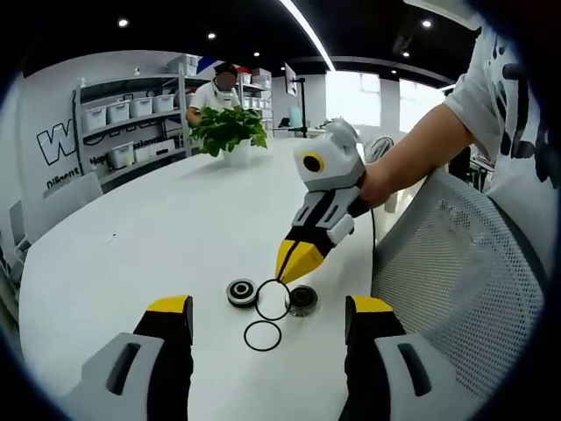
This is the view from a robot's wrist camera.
As seen in the photo, which lies farther from the camera: the spot at <403, 235> or the spot at <335, 168>? Answer in a sentence. The spot at <403, 235> is further.
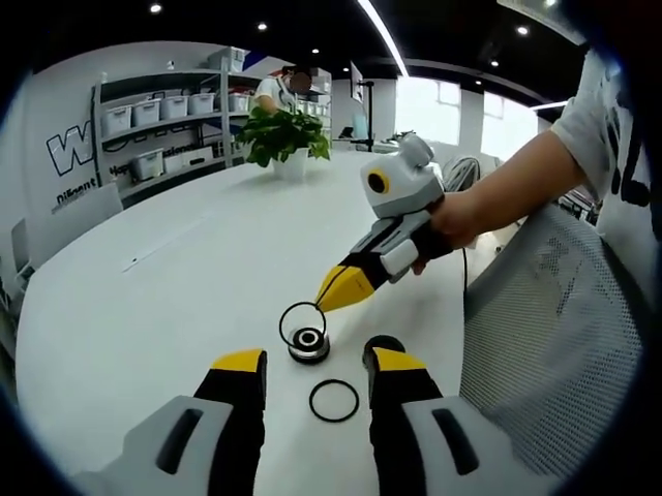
As seen in the photo, which lies farther from the camera: the spot at <392, 364> or the spot at <450, 243>? Answer in a sentence. The spot at <450, 243> is further.
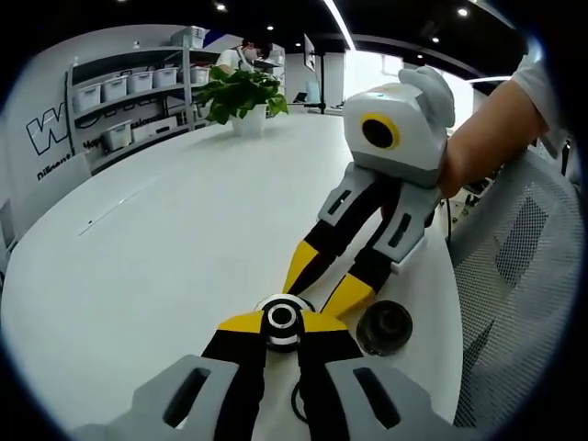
As seen in the photo, which lies farther from the camera: the spot at <396, 86> or the spot at <178, 159>? Answer in a sentence. The spot at <178, 159> is further.
